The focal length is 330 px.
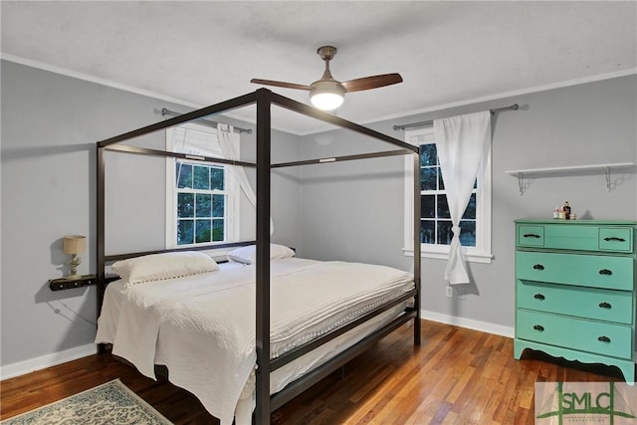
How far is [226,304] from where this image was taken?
2.01 metres

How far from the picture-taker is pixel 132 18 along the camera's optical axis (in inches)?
81.0

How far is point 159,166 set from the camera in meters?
3.42

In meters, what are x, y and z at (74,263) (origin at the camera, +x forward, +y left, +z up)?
(2.79, 2.05, -0.42)

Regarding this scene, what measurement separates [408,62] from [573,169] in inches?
71.8

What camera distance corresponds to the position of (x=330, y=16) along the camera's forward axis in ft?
6.63

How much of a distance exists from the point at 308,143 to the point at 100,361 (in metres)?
3.64

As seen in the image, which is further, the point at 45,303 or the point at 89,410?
the point at 45,303

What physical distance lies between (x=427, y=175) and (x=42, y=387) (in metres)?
4.04

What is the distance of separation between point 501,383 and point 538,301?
2.66 ft

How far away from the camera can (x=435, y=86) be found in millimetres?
3191

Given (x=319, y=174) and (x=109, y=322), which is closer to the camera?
(x=109, y=322)

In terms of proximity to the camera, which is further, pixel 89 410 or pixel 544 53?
pixel 544 53

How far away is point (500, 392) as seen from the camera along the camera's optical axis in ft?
7.70

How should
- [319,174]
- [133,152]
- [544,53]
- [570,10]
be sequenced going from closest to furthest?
[570,10] < [544,53] < [133,152] < [319,174]

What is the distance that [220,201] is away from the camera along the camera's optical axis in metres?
4.12

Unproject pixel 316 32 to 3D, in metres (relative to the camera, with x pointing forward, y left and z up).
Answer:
(2.21, 0.02, 1.19)

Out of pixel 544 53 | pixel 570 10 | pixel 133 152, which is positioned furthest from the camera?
pixel 133 152

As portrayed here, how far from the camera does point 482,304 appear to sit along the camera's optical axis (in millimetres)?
3574

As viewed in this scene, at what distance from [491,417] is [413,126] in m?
2.98

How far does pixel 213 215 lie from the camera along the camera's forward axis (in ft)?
13.2

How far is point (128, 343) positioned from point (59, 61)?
7.38 feet

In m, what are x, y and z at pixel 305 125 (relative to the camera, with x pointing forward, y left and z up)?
(4.69, 0.19, 1.22)
